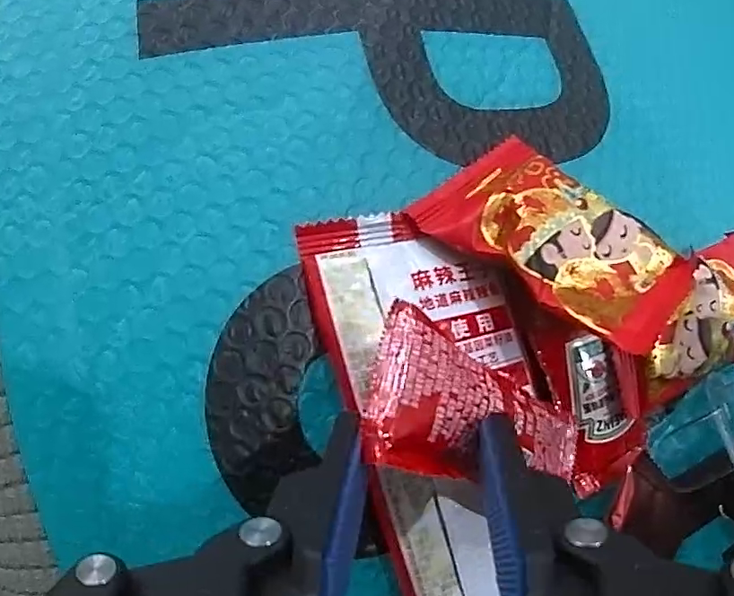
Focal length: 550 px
* **estimated depth of point [636, 589]:** 5.9cm
* **deeper of point [292, 51] and point [107, 229]:** point [292, 51]
* **sensor-to-point [455, 37] distance:** 17.7cm
